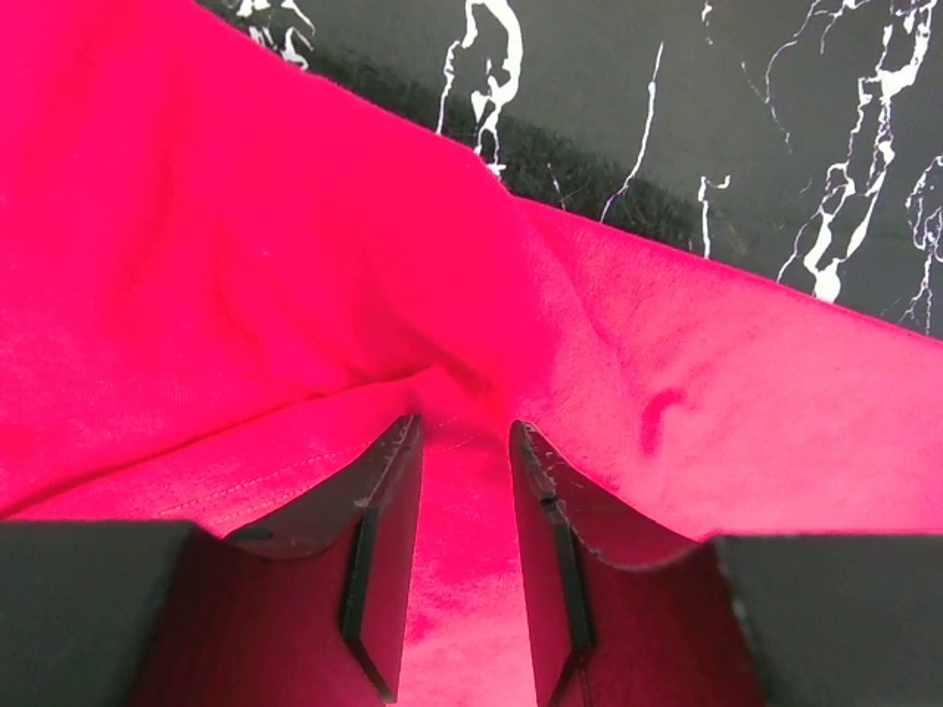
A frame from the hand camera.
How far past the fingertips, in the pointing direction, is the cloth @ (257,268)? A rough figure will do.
2 cm
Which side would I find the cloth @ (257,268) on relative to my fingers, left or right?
left
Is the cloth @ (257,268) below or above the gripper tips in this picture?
above
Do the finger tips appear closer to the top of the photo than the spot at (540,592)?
yes
